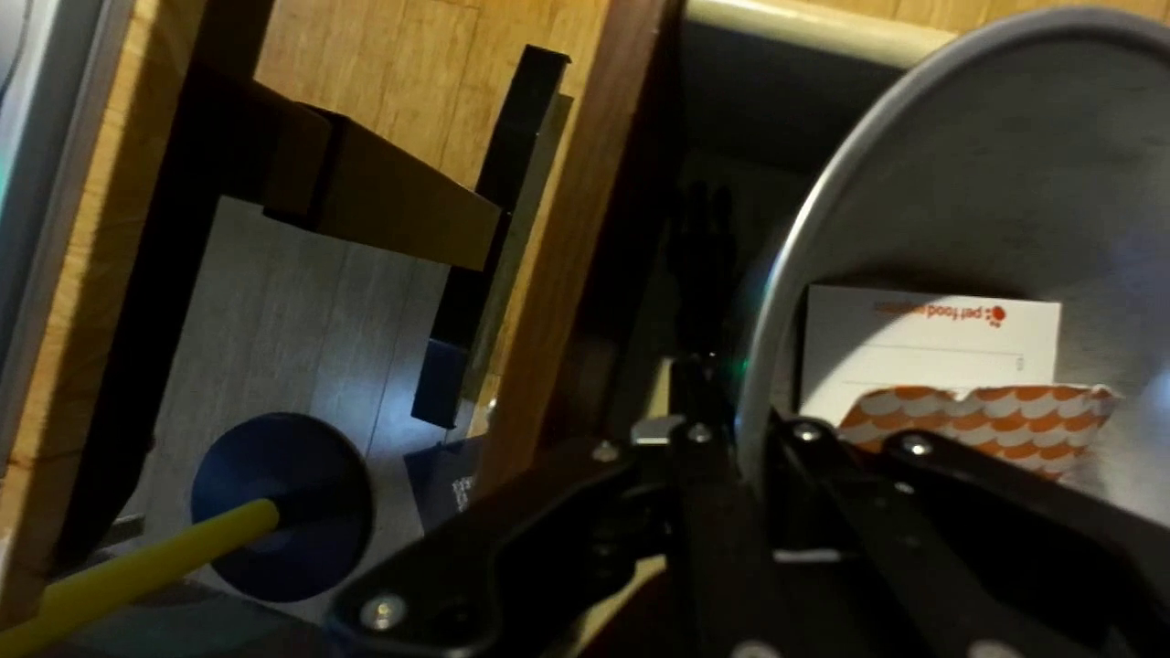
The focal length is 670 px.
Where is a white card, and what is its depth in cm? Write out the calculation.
Location: (888, 339)
Edges: (804, 352), (1053, 371)
Size in pixels = sqrt((1053 - 804)^2 + (371 - 352)^2) = 250 px
Physical size ≈ 8.0 cm
Depth = focal length * physical size / size in pixels = 670 * 8.0 / 250 = 21.4 cm
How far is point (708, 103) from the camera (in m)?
0.259
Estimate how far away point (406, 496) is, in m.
1.244
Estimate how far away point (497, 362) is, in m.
1.204
